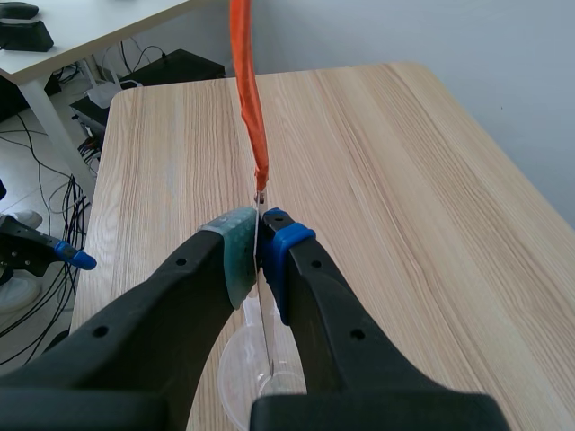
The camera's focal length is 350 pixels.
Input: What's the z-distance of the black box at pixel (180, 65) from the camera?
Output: Roughly 1.167 meters.
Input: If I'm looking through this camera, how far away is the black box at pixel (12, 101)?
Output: 1.707 meters from the camera.
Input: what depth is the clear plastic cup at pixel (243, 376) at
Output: Somewhere near 0.257 meters.
